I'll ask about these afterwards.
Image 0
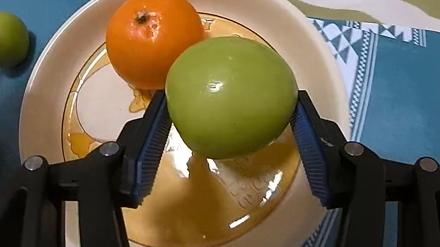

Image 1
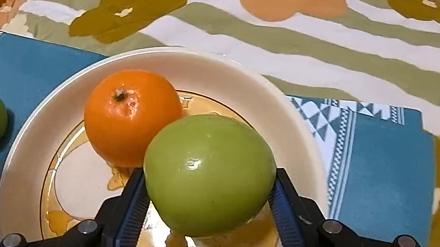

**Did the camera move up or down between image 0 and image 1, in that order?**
up

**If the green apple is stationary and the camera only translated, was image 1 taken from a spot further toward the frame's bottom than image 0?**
no

